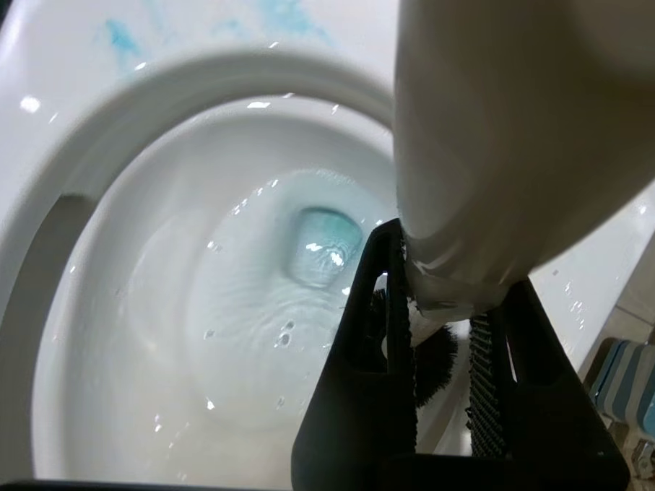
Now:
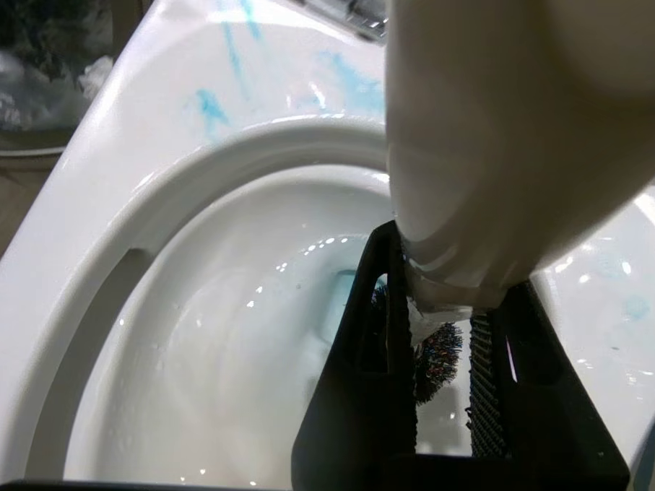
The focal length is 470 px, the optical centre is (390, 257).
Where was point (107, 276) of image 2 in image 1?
[42, 224]
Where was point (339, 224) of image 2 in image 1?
[296, 159]
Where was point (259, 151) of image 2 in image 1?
[184, 84]
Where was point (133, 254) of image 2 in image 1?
[67, 199]
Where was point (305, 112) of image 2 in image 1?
[228, 39]
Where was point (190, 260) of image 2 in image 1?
[137, 204]
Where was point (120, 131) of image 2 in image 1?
[31, 69]
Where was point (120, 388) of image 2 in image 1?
[80, 333]
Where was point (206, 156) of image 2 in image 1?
[125, 92]
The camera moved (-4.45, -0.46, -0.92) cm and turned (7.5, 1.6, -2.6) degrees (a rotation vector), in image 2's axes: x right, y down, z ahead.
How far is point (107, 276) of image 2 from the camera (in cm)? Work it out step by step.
Match in image 1: (42, 224)
Lens distortion: small
Corrected for the turn = (42, 224) rotated by (-7.5, -1.6, 2.6) degrees = (23, 269)
Disparity in x = 23 - 107 = -84 px
Pixels from centre = 23 - 390 = -367 px
Depth = (focal length * move right - pixels from centre * move ahead) / disparity = (470 * (-4.45) - (-367) * (-0.92)) / (-84) = (-2091.5 - 337.64) / (-84) = -2429.14 / (-84) = 28.9 cm
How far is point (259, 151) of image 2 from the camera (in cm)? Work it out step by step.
Match in image 1: (184, 84)
Lens distortion: small
Corrected for the turn = (184, 84) rotated by (-7.5, -1.6, 2.6) degrees = (183, 140)
Disparity in x = 183 - 259 = -76 px
Pixels from centre = 183 - 390 = -207 px
Depth = (focal length * move right - pixels from centre * move ahead) / disparity = (470 * (-4.45) - (-207) * (-0.92)) / (-76) = (-2091.5 - 190.44) / (-76) = -2281.94 / (-76) = 30.0 cm
